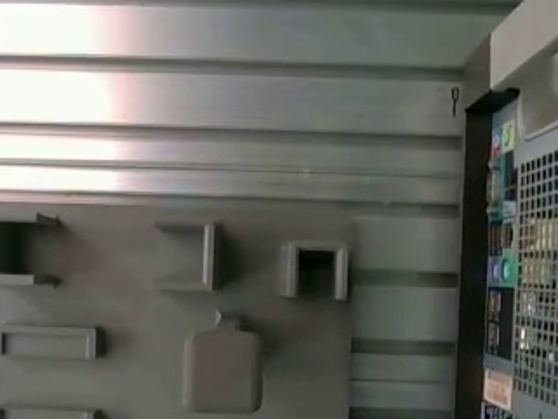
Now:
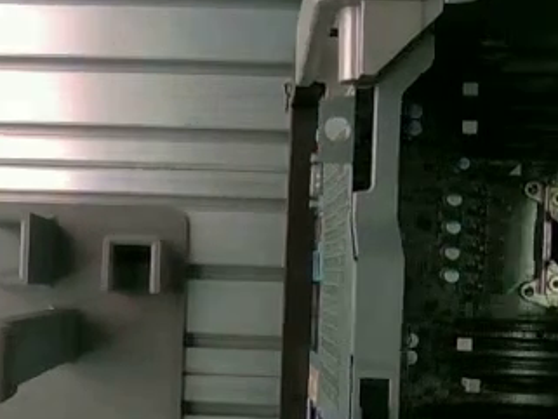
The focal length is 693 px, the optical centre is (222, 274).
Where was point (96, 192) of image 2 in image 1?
[259, 197]
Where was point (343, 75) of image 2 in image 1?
out of view
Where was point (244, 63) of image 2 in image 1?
[410, 68]
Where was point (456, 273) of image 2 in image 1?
out of view
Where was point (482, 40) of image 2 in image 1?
out of view
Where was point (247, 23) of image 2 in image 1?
[413, 27]
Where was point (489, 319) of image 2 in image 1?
out of view
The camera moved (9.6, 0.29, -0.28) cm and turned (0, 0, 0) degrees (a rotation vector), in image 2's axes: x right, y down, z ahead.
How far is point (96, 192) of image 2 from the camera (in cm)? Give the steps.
Match in image 1: (259, 197)
Lens distortion: small
With the camera's turn undone = (259, 197) rotated by (0, 0, 0) degrees = (259, 197)
Disparity in x = 259 - 96 = 163 px
Pixels from centre = 259 - 222 = 37 px
Depth = (focal length * move right - pixels from centre * move ahead) / disparity = (693 * 9.6 - 37 * (-0.28)) / 163 = (6652.8 - (-10.36)) / 163 = 6663.16 / 163 = 40.9 cm
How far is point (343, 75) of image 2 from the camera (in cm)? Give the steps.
Match in image 1: out of view, so can't triangulate
Estimated depth ~ 24.2 cm
